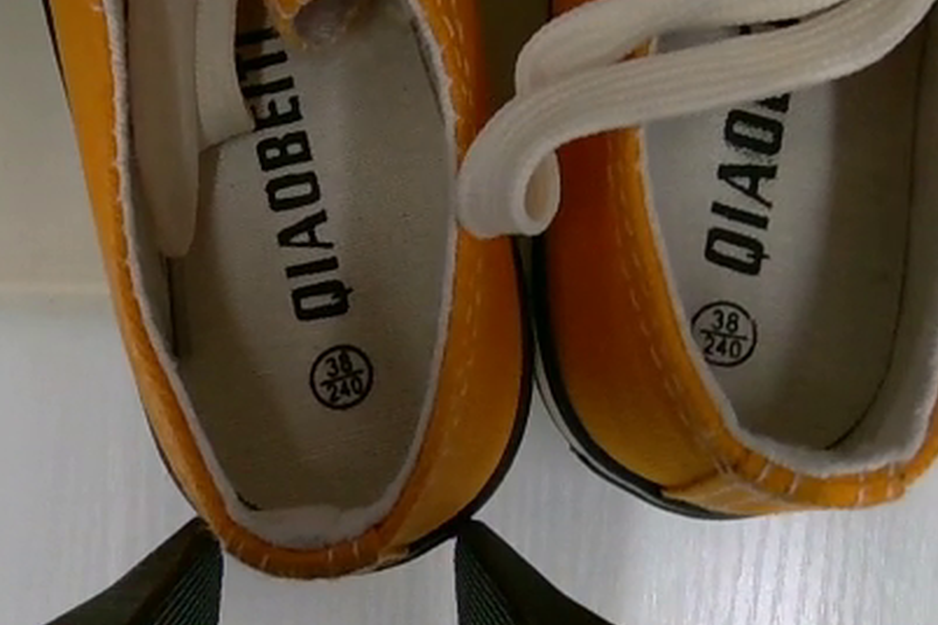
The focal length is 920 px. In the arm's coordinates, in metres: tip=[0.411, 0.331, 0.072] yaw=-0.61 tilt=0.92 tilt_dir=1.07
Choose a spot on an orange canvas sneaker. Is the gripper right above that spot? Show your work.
Orange canvas sneaker: pixel (757, 85)
Going straight down, the gripper lands at: (331, 545)
Error right in the picture ≈ 0.055 m
Error up in the picture ≈ 0.056 m
Picture right, in the arm's axes = (cos(yaw), sin(yaw)) = (cos(-0.61), sin(-0.61)) = (0.820, -0.573)
Picture up, in the arm's axes = (-sin(yaw), cos(yaw)) = (0.573, 0.820)
Move = error right * picture right + error up * picture up = 0.055 * (0.820, -0.573) + 0.056 * (0.573, 0.820) = (0.077, 0.014) m
Goal = tip + move = (0.411, 0.331) + (0.077, 0.014) = (0.488, 0.345) m
Length of the move = sqrt(0.077^2 + 0.014^2) = 0.078 m
Lined up (within 0.02 m)? 0.078 >= 0.02, so no
